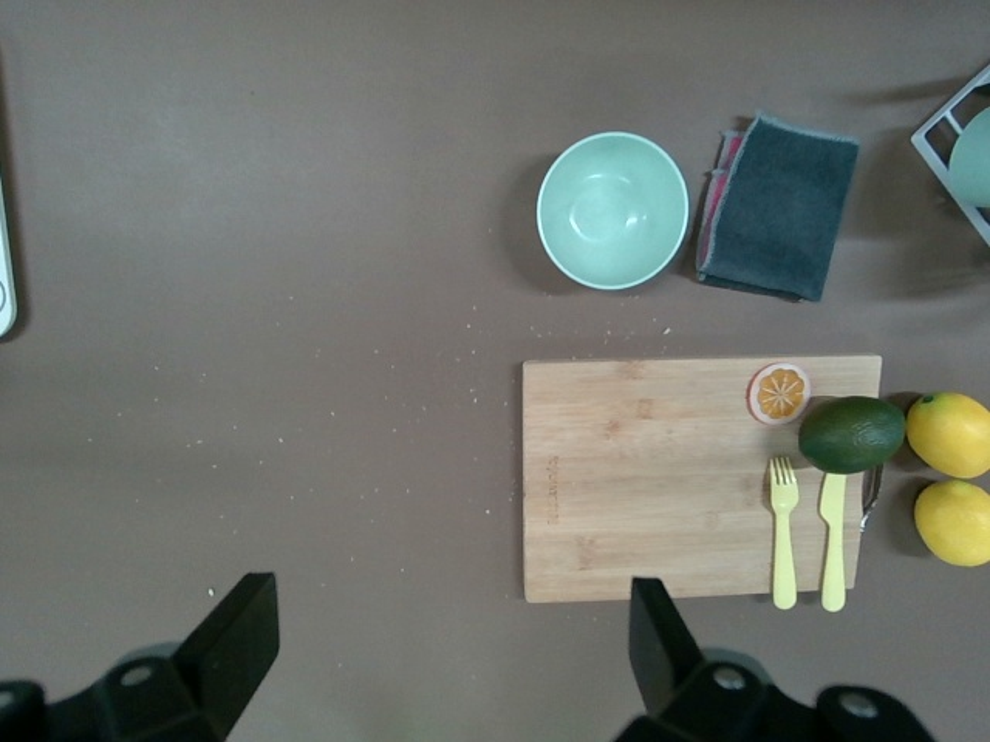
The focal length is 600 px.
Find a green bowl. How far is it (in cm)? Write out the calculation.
Pixel: (613, 194)
Opposite edges: (612, 132), (612, 288)
Size in pixels = 288 − 132 = 156 px
Real size ≈ 12.1 cm
Distance from the camera = focal length × real size / size in pixels = 600 × 12.1 / 156 = 46.5 cm
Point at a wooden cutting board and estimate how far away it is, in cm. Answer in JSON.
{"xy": [647, 452], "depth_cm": 54.8}
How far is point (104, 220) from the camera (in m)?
0.505
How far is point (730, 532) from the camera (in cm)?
56.9
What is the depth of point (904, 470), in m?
0.578
